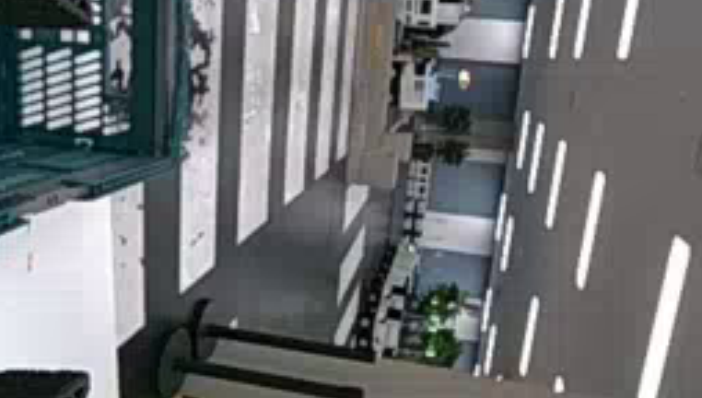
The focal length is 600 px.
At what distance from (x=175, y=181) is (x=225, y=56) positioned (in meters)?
0.737

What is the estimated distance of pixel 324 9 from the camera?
4757 mm

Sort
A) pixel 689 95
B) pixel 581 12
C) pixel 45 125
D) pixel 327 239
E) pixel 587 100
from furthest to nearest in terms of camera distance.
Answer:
1. pixel 581 12
2. pixel 587 100
3. pixel 327 239
4. pixel 689 95
5. pixel 45 125

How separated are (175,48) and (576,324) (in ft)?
21.788

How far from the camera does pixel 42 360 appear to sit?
585 mm

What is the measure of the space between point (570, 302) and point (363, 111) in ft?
10.352

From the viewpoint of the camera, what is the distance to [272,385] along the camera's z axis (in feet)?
8.307

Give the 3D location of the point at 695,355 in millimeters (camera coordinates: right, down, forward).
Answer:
(2026, 925, 3647)

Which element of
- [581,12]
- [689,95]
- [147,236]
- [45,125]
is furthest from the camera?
[581,12]

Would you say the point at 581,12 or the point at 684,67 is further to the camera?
the point at 581,12

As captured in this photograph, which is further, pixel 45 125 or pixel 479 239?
pixel 479 239

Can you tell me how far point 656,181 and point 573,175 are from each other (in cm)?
296.2

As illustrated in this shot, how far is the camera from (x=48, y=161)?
41.4 centimetres

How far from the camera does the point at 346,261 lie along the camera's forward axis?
7460 millimetres

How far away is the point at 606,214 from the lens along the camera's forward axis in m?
5.960

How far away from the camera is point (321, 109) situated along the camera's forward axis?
5156mm

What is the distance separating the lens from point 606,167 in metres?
6.187

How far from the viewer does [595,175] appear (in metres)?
6.527

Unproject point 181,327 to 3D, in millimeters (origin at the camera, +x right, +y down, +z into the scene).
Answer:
(-777, 586, 2686)

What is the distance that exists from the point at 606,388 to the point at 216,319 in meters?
3.578

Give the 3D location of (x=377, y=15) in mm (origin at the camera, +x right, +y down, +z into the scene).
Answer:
(286, -2097, 6857)

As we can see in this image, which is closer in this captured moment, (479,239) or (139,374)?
(139,374)

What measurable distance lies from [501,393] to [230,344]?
1495 mm
